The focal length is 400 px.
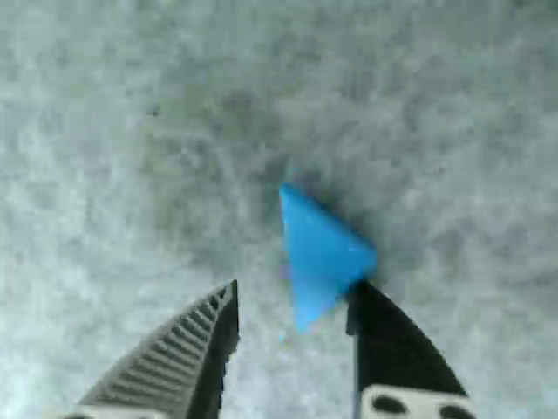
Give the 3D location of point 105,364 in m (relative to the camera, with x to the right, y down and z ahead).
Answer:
(-0.059, 0.057, 0.143)

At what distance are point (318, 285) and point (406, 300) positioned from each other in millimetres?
25

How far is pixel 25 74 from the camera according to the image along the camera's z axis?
111 mm

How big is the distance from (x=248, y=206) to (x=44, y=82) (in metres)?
0.07

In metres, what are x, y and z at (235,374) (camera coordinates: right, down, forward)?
(-0.011, 0.057, 0.135)

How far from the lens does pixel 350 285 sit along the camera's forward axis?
0.366 ft

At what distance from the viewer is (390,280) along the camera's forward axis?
0.362 feet

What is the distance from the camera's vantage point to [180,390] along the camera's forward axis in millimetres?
76

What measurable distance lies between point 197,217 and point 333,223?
0.04 meters

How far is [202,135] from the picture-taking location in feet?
0.35

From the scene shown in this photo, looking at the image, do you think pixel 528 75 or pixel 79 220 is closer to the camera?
pixel 528 75

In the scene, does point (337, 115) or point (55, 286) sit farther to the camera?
point (55, 286)

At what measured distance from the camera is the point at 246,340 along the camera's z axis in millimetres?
129

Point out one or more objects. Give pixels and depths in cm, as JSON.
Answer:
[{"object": "blue triangle", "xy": [322, 255], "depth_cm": 10.8}]

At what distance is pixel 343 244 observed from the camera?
0.10 meters

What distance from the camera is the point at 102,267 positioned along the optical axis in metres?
0.13

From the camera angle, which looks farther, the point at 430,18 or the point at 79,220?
the point at 79,220

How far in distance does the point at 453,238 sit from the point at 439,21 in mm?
51
